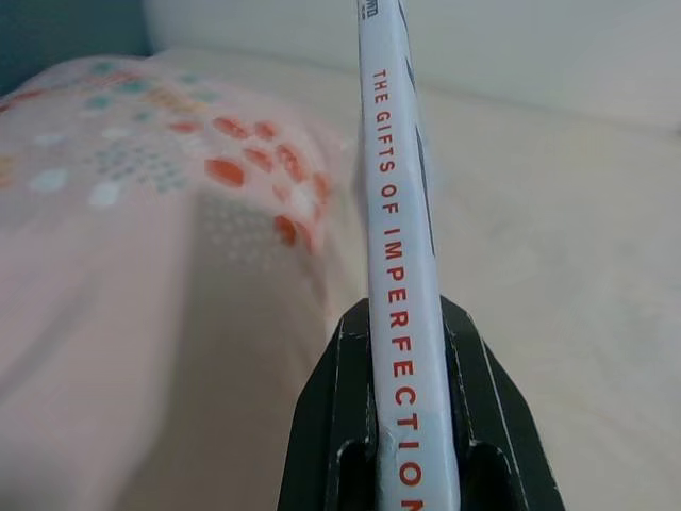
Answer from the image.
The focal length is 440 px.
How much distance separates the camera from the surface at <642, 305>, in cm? Roughly 49.8 centimeters.
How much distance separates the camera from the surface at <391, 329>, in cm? Roughly 7.3 centimeters.
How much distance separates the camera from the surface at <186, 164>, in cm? Roughly 29.5 centimeters.
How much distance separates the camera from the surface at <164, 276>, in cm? Roughly 22.8 centimeters.
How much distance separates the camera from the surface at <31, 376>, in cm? Roughly 17.5 centimeters.
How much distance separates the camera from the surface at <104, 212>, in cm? Roughly 23.8 centimeters.
